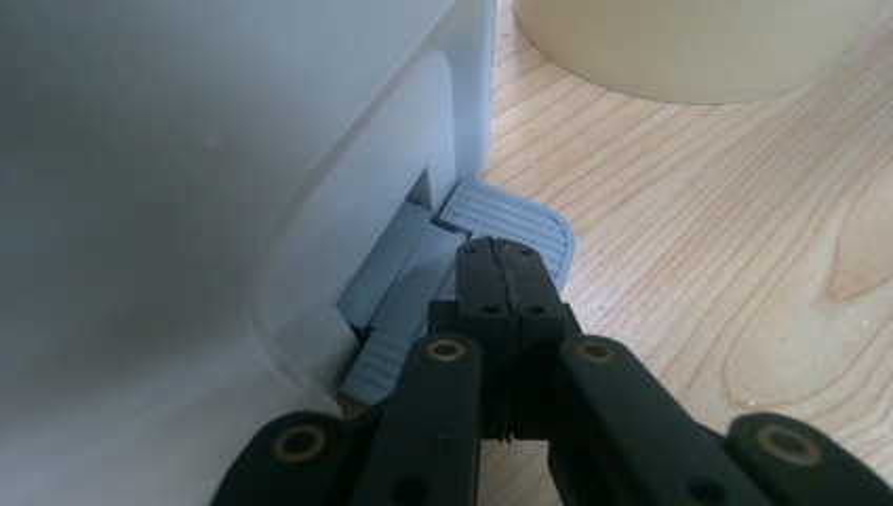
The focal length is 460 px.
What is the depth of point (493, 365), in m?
0.076
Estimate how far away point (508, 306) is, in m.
0.079
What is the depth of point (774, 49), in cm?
13.6
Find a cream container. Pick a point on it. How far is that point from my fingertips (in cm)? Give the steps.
Where the fingertips would meet: at (488, 279), depth ≈ 11.2 cm
Cream container: at (683, 41), depth ≈ 13.6 cm
Forward = object depth - fingertip depth = 13.6 - 11.2 = 2.4 cm
Right of the fingertips ≈ 6.1 cm
Down from the fingertips ≈ -7.0 cm
Straight-line distance = √(forward² + right² + down²) = √(2.4² + 6.1² + (-7.0)²) = 9.6 cm
